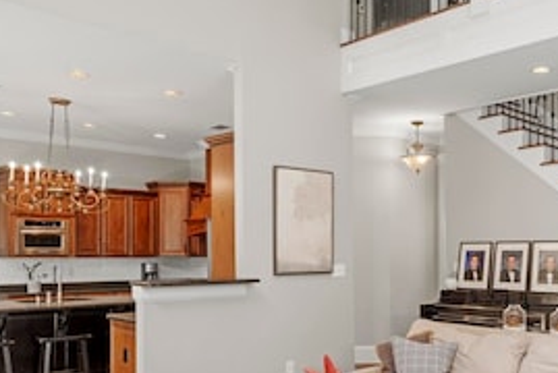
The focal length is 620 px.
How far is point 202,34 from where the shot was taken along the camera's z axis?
5.16m

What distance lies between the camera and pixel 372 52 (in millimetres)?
5671

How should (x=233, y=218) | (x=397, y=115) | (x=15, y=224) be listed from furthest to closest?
(x=15, y=224)
(x=397, y=115)
(x=233, y=218)

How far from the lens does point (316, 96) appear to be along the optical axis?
226 inches

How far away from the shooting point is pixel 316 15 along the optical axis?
5857mm

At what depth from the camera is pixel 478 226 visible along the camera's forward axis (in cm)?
695

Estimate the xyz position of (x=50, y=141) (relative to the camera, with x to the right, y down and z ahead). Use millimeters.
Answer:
(-2857, -515, 9188)

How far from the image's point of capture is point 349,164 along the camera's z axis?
5900 millimetres

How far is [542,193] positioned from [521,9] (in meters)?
2.53

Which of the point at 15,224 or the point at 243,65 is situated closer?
the point at 243,65

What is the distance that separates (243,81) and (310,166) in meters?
0.89

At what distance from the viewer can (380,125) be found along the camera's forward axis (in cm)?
759

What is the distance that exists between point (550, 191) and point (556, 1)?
2.61 m

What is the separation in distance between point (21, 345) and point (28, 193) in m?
1.52

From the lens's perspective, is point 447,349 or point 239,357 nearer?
point 447,349

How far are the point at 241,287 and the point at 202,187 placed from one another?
4.85 meters

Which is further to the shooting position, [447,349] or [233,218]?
[233,218]

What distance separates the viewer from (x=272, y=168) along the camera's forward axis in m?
5.38

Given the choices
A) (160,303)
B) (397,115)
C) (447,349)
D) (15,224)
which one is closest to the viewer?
(447,349)

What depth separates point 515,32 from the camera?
4411 millimetres

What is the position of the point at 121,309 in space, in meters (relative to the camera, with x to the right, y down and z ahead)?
(-1.53, 1.28, 6.70)

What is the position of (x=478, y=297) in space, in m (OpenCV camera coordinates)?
(2.25, 1.25, 6.69)

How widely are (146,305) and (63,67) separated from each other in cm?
224
